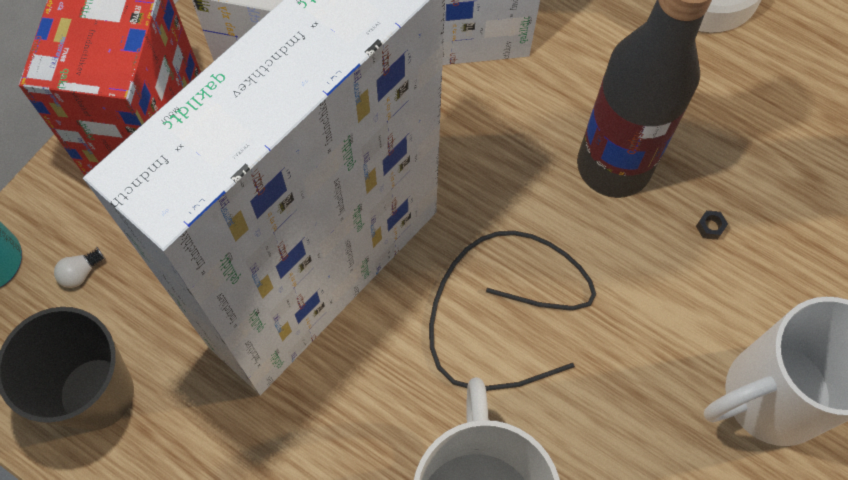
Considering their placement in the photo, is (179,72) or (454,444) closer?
(454,444)

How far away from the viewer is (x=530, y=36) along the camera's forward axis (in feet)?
2.54

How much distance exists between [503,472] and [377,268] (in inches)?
6.80

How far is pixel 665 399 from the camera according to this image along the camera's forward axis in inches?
27.34

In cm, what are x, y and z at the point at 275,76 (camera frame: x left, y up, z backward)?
(7.1, 7.8, -46.3)

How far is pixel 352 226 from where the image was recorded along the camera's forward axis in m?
0.61

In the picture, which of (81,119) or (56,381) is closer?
(81,119)

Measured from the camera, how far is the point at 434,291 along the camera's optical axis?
0.72 meters

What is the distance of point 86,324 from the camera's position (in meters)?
0.64

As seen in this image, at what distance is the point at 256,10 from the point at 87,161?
0.19m

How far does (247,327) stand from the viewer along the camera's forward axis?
58.0 centimetres

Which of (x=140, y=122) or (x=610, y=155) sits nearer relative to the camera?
(x=140, y=122)

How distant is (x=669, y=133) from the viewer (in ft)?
2.19

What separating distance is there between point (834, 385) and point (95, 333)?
20.15 inches

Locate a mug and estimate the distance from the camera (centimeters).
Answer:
[807, 367], 70.0 centimeters

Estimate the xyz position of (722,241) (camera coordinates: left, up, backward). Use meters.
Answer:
(-0.228, -0.001, -0.740)

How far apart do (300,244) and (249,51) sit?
132mm

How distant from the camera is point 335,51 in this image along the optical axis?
0.47 m
